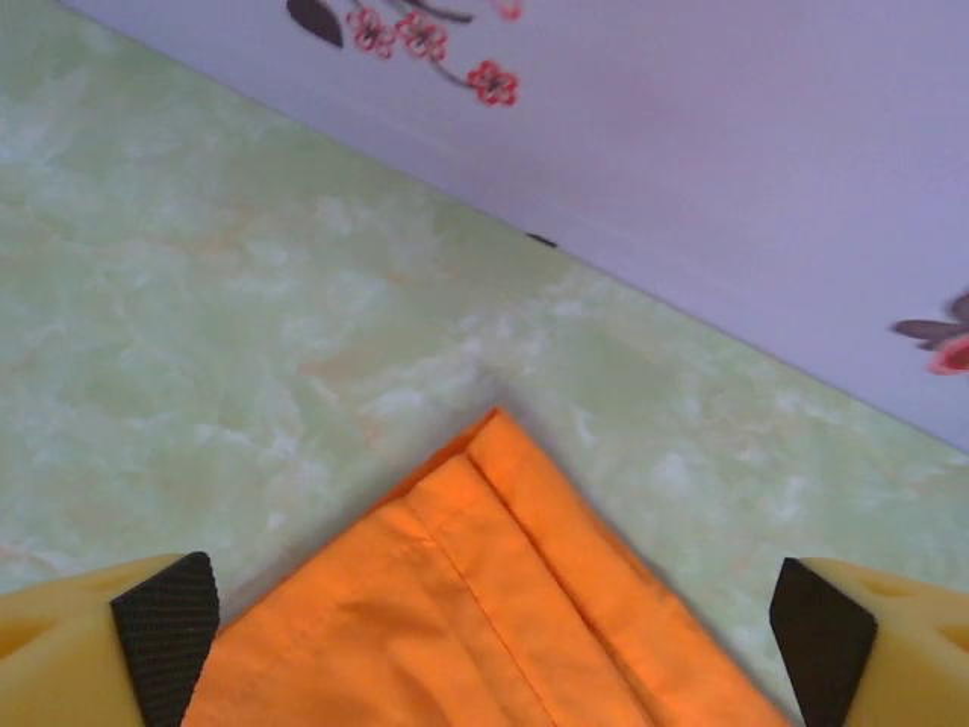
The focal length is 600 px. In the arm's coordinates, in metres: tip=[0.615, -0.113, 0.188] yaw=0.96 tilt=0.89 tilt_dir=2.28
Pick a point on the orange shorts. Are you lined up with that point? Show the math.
Orange shorts: pixel (482, 605)
Where the gripper would land if lowered vertically: (376, 562)
Gap right in the image ~ 0.044 m
Gap up in the image ~ -0.016 m
Image right, in the arm's axes = (cos(yaw), sin(yaw)) = (cos(0.96), sin(0.96)) = (0.574, 0.819)
Image up, in the arm's axes = (-sin(yaw), cos(yaw)) = (-0.819, 0.574)
Move = gap right * image right + gap up * image up = 0.044 * (0.574, 0.819) + (-0.016) * (-0.819, 0.574) = (0.038, 0.027) m
Target = tip + move = (0.615, -0.113) + (0.038, 0.027) = (0.653, -0.086) m
Distance to move = sqrt(0.038**2 + 0.027**2) = 0.047 m
Lined up (within 0.02 m)? 0.047 >= 0.02, so no
